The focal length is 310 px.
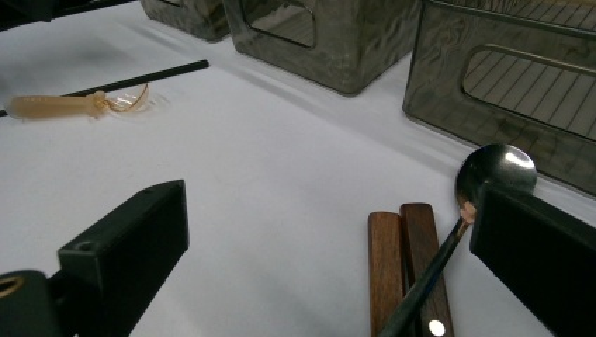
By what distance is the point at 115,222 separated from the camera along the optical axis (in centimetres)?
6.4

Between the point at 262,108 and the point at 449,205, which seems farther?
the point at 262,108

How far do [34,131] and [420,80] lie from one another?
31.0 cm

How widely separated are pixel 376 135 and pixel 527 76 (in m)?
0.128

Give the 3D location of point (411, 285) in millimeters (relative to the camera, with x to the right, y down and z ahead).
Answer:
(49, 51, 132)

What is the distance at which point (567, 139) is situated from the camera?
15.0 cm

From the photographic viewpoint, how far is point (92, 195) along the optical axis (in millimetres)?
200

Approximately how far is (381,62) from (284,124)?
9.2 centimetres

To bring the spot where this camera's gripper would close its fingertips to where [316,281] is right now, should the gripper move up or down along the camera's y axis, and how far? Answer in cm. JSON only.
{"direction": "down", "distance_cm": 4.7}

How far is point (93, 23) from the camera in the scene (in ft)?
1.347

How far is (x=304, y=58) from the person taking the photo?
241 millimetres

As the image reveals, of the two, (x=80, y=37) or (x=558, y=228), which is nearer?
(x=558, y=228)

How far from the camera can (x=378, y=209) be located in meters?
0.168

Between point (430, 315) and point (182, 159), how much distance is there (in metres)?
0.175

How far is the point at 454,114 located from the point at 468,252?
0.083 meters

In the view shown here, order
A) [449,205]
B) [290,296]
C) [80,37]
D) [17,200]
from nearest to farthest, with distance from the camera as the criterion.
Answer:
[290,296], [449,205], [17,200], [80,37]

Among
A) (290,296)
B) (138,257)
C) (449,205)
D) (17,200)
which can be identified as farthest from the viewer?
(17,200)

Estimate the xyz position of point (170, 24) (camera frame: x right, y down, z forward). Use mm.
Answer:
(-152, -172, 364)

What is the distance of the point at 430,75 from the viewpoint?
0.181 m

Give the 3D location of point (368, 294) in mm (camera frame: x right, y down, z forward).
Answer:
(32, 57, 139)

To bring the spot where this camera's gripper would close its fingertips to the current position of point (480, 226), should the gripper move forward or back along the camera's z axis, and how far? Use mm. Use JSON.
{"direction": "back", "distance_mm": 25}

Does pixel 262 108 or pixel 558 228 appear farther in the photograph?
pixel 262 108

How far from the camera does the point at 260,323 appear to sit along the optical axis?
0.135m

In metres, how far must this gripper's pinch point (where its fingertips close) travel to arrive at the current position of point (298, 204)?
0.066

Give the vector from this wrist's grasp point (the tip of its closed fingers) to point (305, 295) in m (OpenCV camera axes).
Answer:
(-0.005, 0.053, 0.029)

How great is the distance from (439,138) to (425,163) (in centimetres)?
2.6

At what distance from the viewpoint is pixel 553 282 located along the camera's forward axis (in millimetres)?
69
